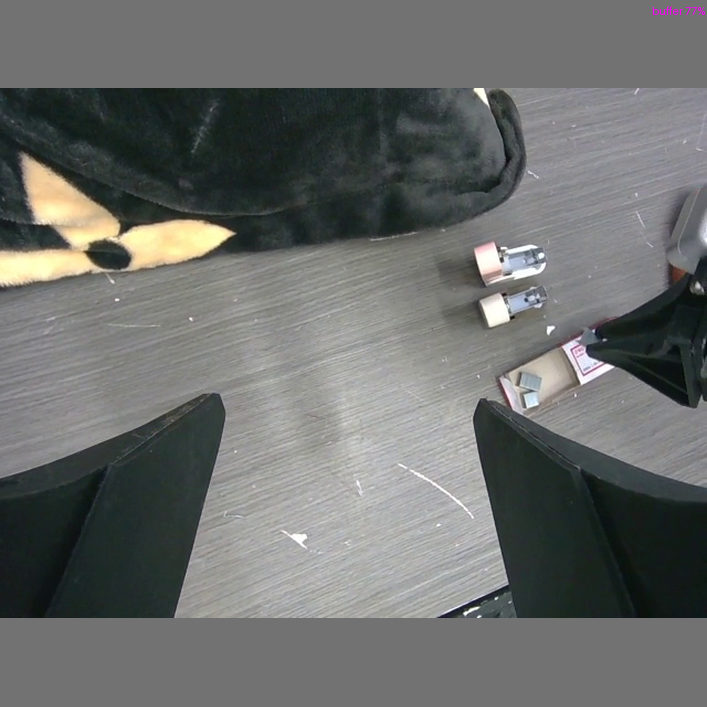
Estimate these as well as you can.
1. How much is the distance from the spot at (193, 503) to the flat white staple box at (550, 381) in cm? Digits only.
34.0
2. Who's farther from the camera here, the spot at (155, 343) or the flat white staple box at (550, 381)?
flat white staple box at (550, 381)
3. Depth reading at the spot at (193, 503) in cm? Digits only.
12.2
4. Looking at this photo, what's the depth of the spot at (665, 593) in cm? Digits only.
6.3
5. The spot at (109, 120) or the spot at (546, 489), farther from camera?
spot at (109, 120)
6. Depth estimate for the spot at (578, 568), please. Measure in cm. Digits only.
8.2
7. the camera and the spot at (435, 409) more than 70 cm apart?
no
